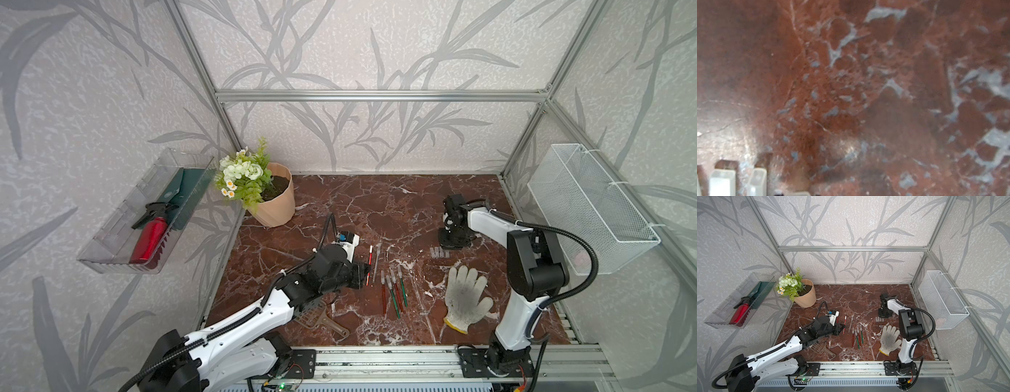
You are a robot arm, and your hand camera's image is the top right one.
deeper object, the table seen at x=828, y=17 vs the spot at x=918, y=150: the spot at x=918, y=150
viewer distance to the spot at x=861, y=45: 3.5 inches
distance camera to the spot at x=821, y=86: 3.6 inches
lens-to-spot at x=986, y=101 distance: 4.3 inches
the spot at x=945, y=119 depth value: 4.3 inches
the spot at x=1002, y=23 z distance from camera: 3.8 inches
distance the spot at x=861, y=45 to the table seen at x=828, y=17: 0.7 inches
